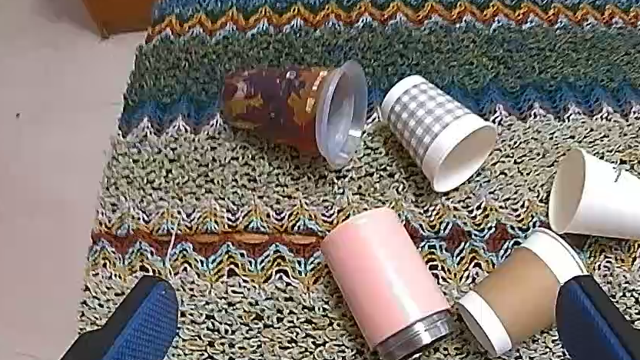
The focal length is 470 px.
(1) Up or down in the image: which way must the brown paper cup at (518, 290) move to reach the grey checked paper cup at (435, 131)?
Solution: up
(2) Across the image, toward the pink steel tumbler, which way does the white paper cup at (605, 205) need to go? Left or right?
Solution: left
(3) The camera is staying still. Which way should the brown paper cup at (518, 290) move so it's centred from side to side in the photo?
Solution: left
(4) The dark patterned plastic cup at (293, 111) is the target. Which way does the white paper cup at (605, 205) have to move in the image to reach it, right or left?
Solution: left
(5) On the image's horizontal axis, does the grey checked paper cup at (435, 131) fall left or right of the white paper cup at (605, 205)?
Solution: left
